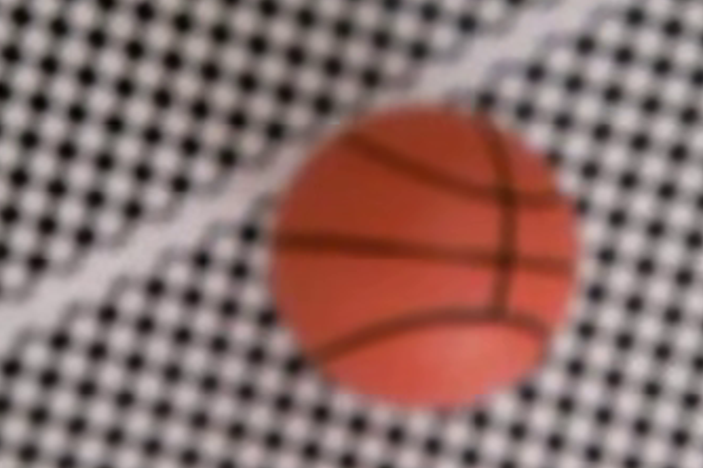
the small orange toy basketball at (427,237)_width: 5.0 centimeters
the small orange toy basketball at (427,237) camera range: 11.2 centimeters
